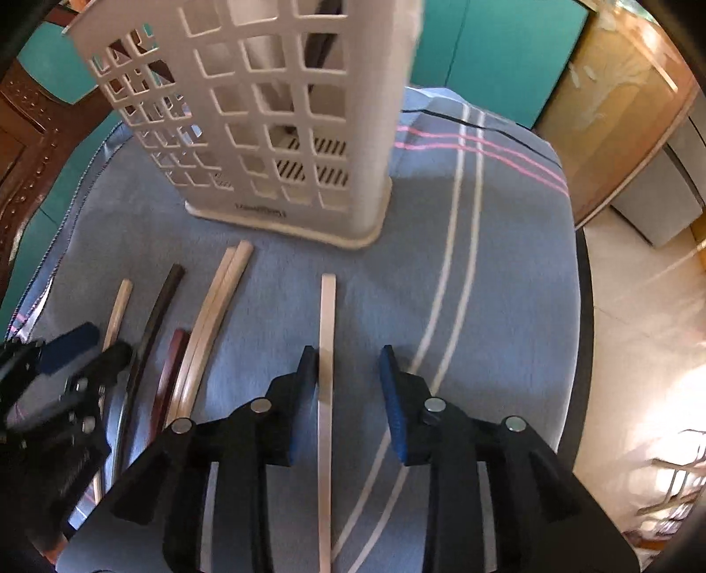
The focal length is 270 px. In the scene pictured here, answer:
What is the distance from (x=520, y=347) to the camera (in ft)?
0.364

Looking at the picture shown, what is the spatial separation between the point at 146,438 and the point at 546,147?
0.342 meters

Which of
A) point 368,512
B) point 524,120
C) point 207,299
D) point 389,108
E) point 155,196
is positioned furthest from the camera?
point 524,120

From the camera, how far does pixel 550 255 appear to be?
4.91 inches

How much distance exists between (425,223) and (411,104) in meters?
0.104

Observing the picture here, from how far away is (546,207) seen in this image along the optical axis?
13.5 cm

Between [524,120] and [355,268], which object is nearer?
[355,268]

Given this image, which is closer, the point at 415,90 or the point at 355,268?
the point at 355,268

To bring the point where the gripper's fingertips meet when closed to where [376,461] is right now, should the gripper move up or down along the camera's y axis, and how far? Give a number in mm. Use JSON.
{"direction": "down", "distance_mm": 41}

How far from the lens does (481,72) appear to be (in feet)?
2.394

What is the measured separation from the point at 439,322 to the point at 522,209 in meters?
0.090

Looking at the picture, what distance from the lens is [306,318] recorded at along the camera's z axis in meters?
0.125

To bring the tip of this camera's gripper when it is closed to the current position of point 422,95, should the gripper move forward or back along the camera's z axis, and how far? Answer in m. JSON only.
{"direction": "forward", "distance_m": 0.035}

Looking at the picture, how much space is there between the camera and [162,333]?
122mm

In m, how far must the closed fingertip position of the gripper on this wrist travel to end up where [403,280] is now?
0.047

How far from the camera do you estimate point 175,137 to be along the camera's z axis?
0.271 ft

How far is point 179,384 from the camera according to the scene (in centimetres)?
11.0

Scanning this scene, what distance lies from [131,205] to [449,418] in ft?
0.757

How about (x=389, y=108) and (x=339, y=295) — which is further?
(x=339, y=295)

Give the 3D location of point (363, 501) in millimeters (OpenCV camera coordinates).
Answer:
(7, 97, 94)

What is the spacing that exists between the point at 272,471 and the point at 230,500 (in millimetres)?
68

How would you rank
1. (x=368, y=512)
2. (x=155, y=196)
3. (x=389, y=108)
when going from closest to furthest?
1. (x=389, y=108)
2. (x=368, y=512)
3. (x=155, y=196)

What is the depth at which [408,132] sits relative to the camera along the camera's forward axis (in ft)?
0.526

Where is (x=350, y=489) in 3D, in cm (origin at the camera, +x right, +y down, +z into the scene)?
(0.1, 9.1, 9.7)

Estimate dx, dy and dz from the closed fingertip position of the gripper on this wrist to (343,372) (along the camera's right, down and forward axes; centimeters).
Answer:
(-0.3, 0.1, -1.3)

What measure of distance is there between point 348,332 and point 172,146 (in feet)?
0.389

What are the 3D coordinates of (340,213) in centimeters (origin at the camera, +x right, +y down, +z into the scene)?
(-0.3, -3.1, 11.2)
